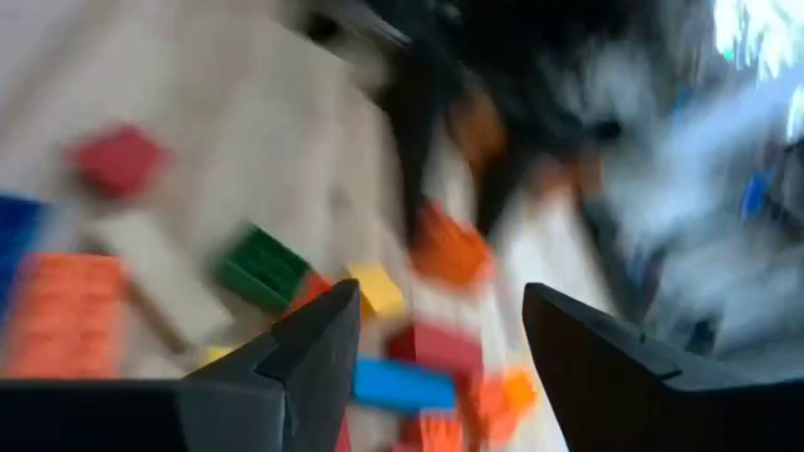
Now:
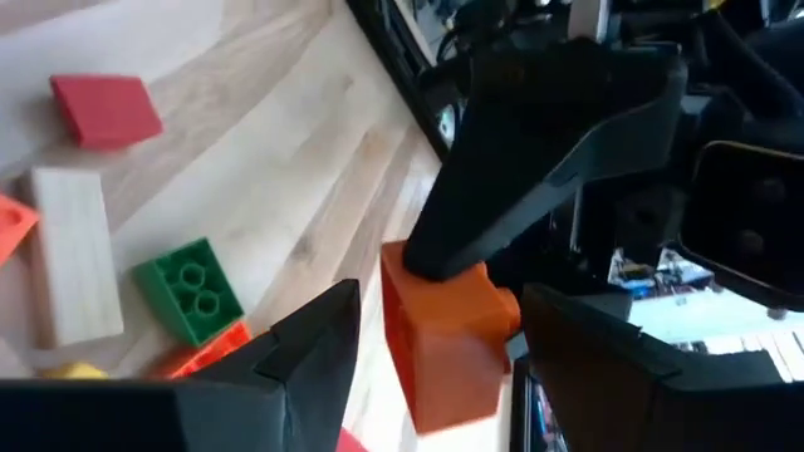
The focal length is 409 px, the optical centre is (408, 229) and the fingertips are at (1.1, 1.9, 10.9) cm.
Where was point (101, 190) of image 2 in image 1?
[155, 223]
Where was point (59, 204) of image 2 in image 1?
[129, 244]
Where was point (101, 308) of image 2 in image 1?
[205, 309]
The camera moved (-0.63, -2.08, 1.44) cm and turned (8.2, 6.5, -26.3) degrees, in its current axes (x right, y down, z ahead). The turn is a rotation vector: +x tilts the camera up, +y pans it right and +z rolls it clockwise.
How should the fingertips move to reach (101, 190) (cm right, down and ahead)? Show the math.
Match in image 1: (155, 223)
Lens distortion: small
With the camera's turn undone = (155, 223) rotated by (-8.2, -6.5, 26.3) degrees = (109, 151)
Parallax in y = 151 - 190 = -39 px
Pixels from centre = 151 - 229 = -78 px
Depth = (focal length · move down - pixels from centre · move ahead) / parallax = (409 · (-2.08) - (-78) · 1.44) / (-39) = (-850.72 - (-112.32)) / (-39) = -738.4 / (-39) = 18.9 cm
Right of the camera ≈ -14.4 cm
Down from the camera ≈ -1.8 cm
From the fingertips = (right, down, depth) - fingertips = (-14.4, -1.8, 18.9) - (1.1, 1.9, 10.9) = (-15.5, -3.7, 8.0) cm
Would the fingertips close on that exact spot? no
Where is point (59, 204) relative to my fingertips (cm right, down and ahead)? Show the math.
Match in image 1: (129, 244)
Lens distortion: small
With the camera's turn undone = (129, 244) rotated by (-8.2, -6.5, 26.3) degrees = (70, 158)
Parallax in y = 158 - 204 = -46 px
Pixels from centre = 158 - 229 = -71 px
Depth = (focal length · move down - pixels from centre · move ahead) / parallax = (409 · (-2.08) - (-71) · 1.44) / (-46) = (-850.72 - (-102.24)) / (-46) = -748.48 / (-46) = 16.3 cm
Right of the camera ≈ -14.1 cm
Down from the camera ≈ -1.0 cm
From the fingertips = (right, down, depth) - fingertips = (-14.1, -1.0, 16.3) - (1.1, 1.9, 10.9) = (-15.2, -2.9, 5.4) cm
Would the fingertips close on that exact spot? no
